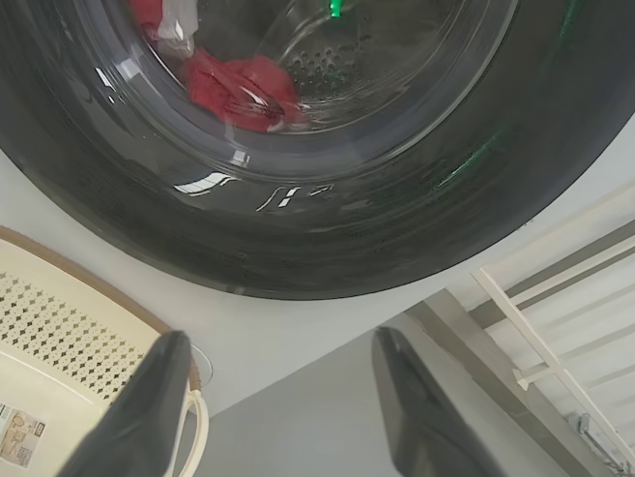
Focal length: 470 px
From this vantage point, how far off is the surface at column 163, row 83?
419 mm

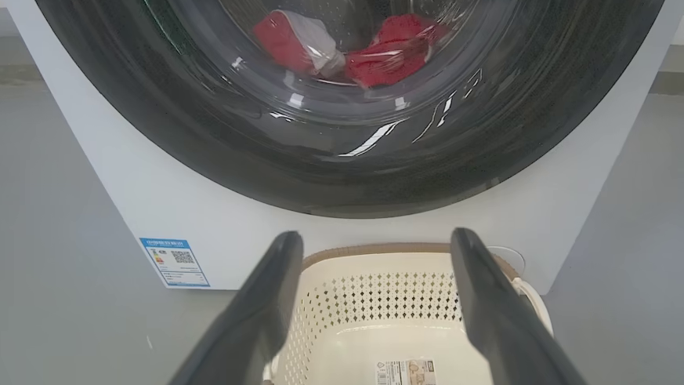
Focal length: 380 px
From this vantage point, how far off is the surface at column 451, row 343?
538 mm

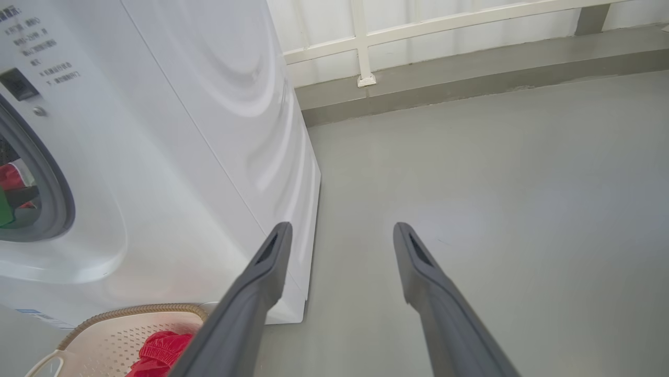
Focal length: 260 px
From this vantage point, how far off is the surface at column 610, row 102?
764 mm

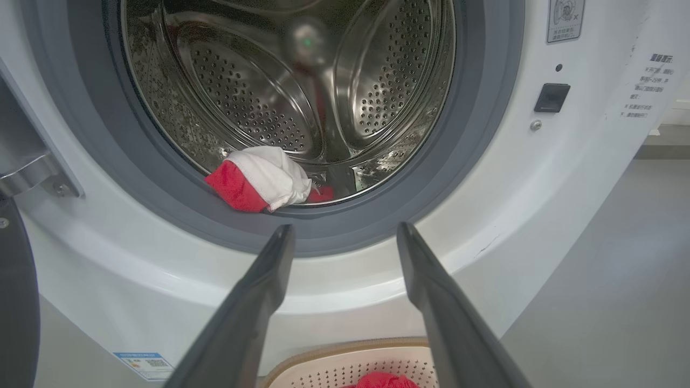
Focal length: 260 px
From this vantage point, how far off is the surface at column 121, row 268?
260 mm

